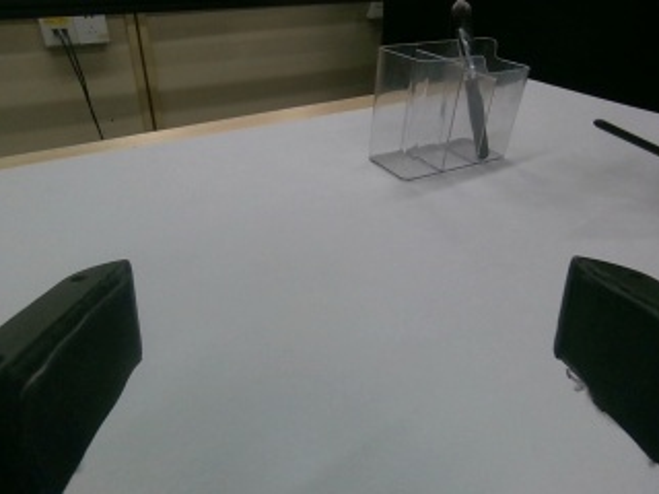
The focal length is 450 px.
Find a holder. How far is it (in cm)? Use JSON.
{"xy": [445, 106], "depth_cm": 36.2}
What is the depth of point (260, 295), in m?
0.26
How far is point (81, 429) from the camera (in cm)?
7.0
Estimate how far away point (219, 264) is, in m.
0.29
